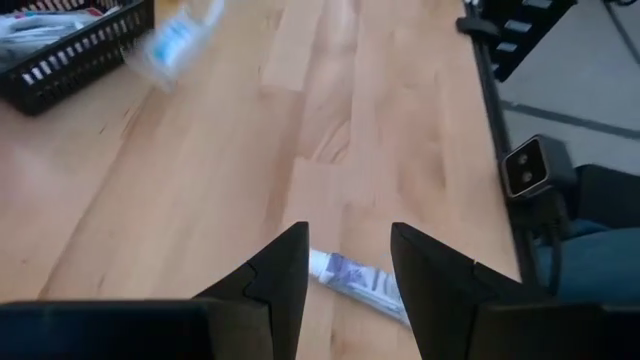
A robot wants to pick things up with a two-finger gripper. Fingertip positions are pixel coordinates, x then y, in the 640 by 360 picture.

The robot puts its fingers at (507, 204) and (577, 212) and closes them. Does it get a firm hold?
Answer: Yes

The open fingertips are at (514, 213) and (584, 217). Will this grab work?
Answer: Yes

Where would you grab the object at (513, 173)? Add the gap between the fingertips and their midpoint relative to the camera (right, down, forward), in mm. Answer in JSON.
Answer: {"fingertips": [[494, 183], [580, 198]], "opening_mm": 82, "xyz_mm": [186, 7, 277]}

